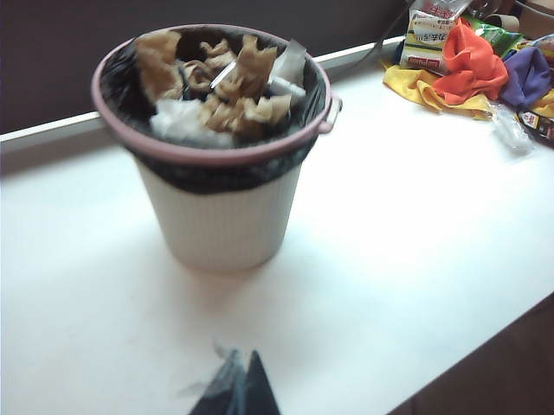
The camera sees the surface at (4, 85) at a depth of 631 mm.
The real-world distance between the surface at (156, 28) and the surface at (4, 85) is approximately 262 mm.
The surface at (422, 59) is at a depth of 903 mm.
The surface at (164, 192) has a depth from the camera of 435 mm.
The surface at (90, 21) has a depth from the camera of 635 mm.
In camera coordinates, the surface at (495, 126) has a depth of 856 mm.
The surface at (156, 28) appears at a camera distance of 698 mm.
